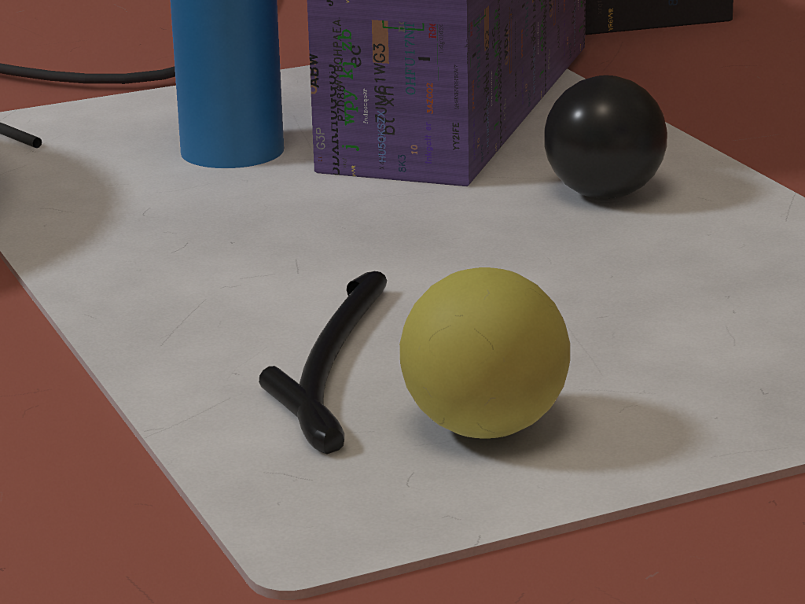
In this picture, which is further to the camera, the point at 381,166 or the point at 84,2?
the point at 84,2

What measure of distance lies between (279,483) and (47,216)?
20.5cm

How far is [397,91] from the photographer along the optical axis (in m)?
0.698

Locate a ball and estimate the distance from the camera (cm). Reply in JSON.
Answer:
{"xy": [484, 352], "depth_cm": 50.9}

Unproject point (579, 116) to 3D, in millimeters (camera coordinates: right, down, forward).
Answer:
(56, -59, 669)

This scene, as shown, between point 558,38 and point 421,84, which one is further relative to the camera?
point 558,38

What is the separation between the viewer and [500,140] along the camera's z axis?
2.413 feet

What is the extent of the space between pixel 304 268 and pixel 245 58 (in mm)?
104

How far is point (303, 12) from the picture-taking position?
91.5cm

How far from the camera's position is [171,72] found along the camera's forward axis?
822 mm

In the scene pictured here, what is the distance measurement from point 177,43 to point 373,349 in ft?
0.590

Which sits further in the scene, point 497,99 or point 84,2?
point 84,2

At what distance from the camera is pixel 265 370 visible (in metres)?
0.560

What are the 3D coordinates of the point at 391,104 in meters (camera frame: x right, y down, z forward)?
(-0.004, -0.065, 0.700)

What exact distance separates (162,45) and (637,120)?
274mm

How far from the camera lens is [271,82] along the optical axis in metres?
0.723

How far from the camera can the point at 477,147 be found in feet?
2.323

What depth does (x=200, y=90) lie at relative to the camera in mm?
717
